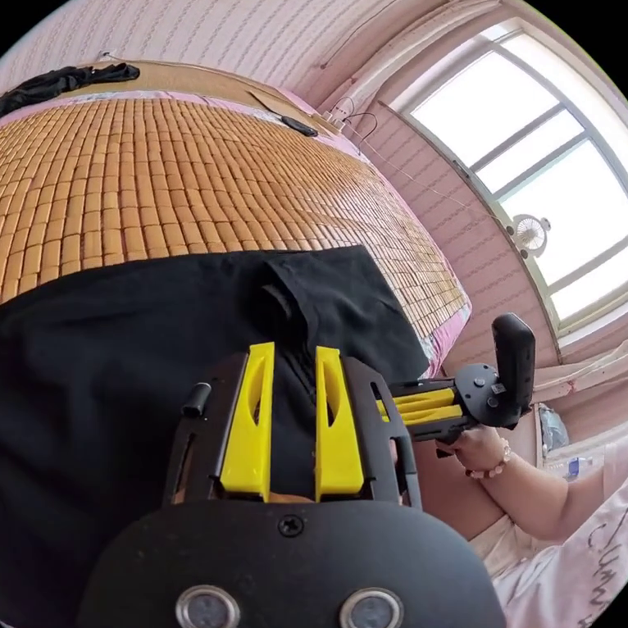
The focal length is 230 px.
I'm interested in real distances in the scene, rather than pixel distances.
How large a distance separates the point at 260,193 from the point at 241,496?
0.424m

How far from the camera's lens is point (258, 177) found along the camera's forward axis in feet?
1.300

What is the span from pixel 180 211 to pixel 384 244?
18.35 inches

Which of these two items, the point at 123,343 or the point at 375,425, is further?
the point at 123,343

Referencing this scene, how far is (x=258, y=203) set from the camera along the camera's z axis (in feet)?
1.178

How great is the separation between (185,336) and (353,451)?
0.552 feet

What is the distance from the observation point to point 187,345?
0.175 metres

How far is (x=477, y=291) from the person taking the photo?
1298 millimetres

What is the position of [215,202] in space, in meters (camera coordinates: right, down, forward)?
(-0.140, -0.168, 0.303)

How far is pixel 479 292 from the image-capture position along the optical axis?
1291 mm

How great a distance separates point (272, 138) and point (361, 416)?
2.392 ft

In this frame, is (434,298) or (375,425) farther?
(434,298)

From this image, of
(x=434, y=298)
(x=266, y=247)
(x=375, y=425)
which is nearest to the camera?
(x=375, y=425)

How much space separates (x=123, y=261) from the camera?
0.600 ft

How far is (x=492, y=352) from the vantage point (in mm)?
1283

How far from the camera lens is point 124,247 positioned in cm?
19.0

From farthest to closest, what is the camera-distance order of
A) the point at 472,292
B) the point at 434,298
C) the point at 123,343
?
the point at 472,292, the point at 434,298, the point at 123,343

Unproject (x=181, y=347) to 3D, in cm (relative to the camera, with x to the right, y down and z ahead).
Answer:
(-11.0, 2.5, 17.2)

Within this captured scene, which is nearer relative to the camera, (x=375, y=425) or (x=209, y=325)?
(x=375, y=425)

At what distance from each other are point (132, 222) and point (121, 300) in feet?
0.402

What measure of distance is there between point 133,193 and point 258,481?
13.73 inches

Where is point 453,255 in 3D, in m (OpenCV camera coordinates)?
(0.908, -0.403, 1.352)

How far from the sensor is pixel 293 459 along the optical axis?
180 mm
